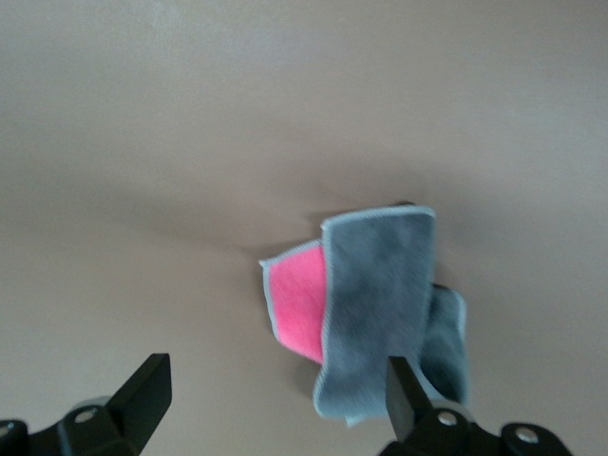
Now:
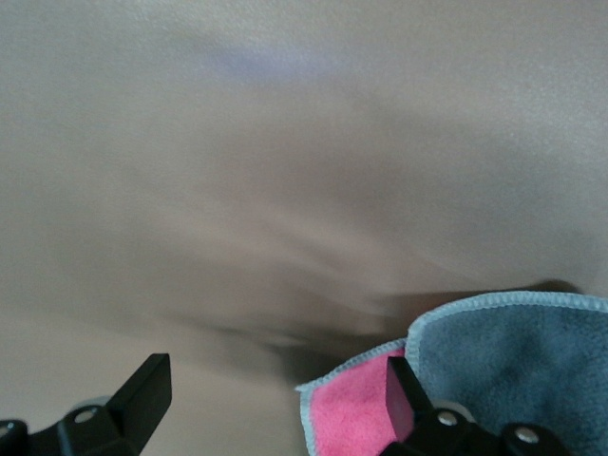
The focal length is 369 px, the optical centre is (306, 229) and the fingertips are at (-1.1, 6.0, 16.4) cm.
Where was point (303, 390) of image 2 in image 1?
[263, 265]
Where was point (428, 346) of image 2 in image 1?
[336, 242]
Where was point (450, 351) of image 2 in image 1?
[349, 245]
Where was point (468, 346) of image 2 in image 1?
[359, 241]
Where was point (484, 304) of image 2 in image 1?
[366, 215]
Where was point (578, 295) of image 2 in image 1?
[414, 207]
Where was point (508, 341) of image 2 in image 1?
[380, 237]
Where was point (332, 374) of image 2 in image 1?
[280, 256]
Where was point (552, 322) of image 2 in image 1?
[401, 223]
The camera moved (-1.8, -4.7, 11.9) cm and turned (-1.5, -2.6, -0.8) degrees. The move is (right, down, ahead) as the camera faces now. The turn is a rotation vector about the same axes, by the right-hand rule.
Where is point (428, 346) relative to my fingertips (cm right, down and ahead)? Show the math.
Same point in image 1: (336, 242)
Lens distortion: small
Corrected for the turn = (336, 242) rotated by (1.5, 2.6, 0.8) degrees = (353, 233)
Shift in y = 233 - 346 = -113 px
Pixels from centre = 233 - 229 = 4 px
Depth = (focal length * move down - pixels from centre * move ahead) / shift = (369 * (-4.7) - 4 * 11.9) / (-113) = (-1734.3 - 47.6) / (-113) = -1781.9 / (-113) = 15.8 cm
Right of the camera = (x - centre x) * depth / focal length = (428 - 306) * 15.8 / 369 = 5.2 cm
Down from the camera = (y - centre y) * depth / focal length = (346 - 229) * 15.8 / 369 = 5.0 cm
From the fingertips = (right, down, depth) - fingertips = (5.2, 5.0, 15.8) - (-1.1, 6.0, 16.4) = (6.3, -1.0, -0.6) cm
Is that point where the fingertips would close? no
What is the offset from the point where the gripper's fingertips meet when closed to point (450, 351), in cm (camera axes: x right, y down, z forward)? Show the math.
Same point in image 1: (349, 245)
Lens distortion: small
Corrected for the turn = (349, 245) rotated by (1.5, 2.6, 0.8) degrees = (366, 236)
Shift in y = 236 - 351 = -115 px
Pixels from centre = 236 - 229 = 7 px
Depth = (focal length * move down - pixels from centre * move ahead) / shift = (369 * (-4.7) - 7 * 11.9) / (-115) = (-1734.3 - 83.3) / (-115) = -1817.6 / (-115) = 15.8 cm
Right of the camera = (x - centre x) * depth / focal length = (450 - 306) * 15.8 / 369 = 6.2 cm
Down from the camera = (y - centre y) * depth / focal length = (351 - 229) * 15.8 / 369 = 5.2 cm
From the fingertips = (right, down, depth) - fingertips = (6.2, 5.2, 15.8) - (-1.1, 6.0, 16.4) = (7.3, -0.8, -0.6) cm
Is that point where the fingertips would close? no
